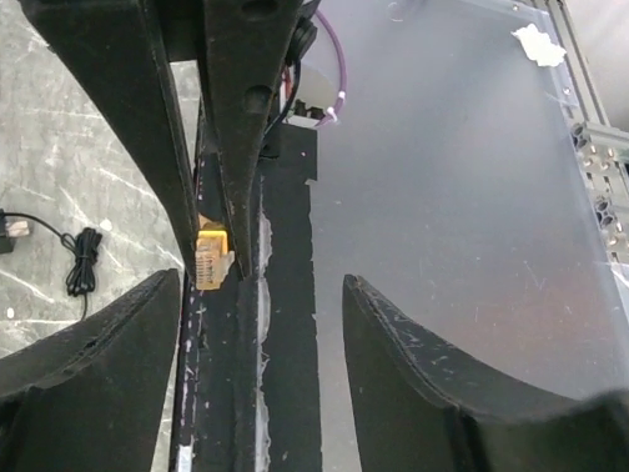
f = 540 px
Query: Quick one: depth of the spot at (504, 230)?
[a] 64 cm
[b] 176 cm
[c] 106 cm
Result: a
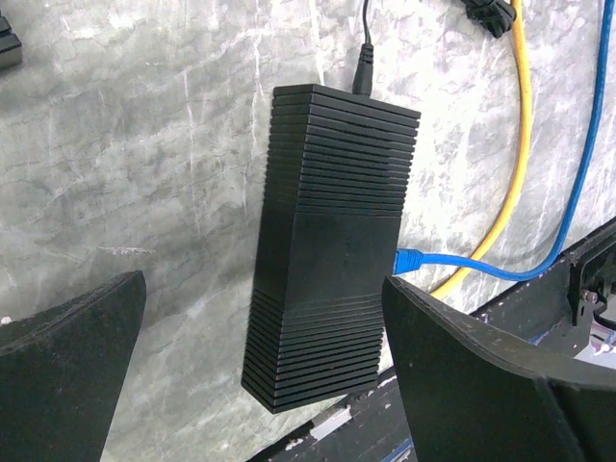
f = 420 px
Query: Quick one: depth of the spot at (561, 218)?
[a] 11 cm
[b] 38 cm
[c] 20 cm
Result: b
